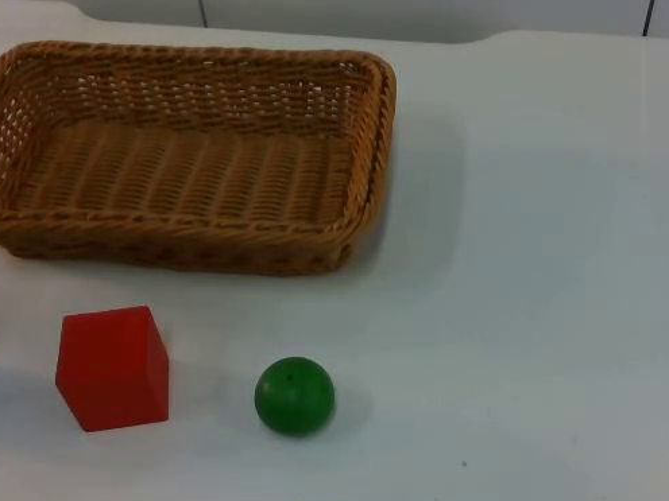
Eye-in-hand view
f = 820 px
Q1. Does nudging the red cube at pixel column 112, row 369 on its right side, as the camera sees it, move it closer or farther, relative to the green ball?
A1. Farther.

Q2. Reading the scene left to right like a line of text, which comes first, the red cube at pixel column 112, row 369 or the green ball?
A2. The red cube.

